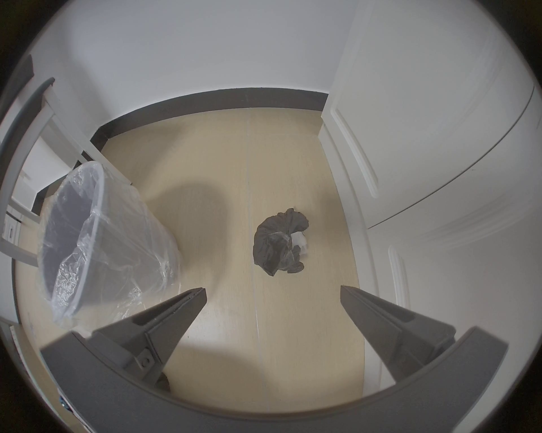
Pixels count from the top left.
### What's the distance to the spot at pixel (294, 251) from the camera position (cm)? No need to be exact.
Around 26 cm

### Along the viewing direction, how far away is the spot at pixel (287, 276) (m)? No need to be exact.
Around 0.32 m

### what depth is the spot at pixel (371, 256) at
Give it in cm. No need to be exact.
Around 27 cm

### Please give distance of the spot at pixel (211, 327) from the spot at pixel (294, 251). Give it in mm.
Around 253 mm

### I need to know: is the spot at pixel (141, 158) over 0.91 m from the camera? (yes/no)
No

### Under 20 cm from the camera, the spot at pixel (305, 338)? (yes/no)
No

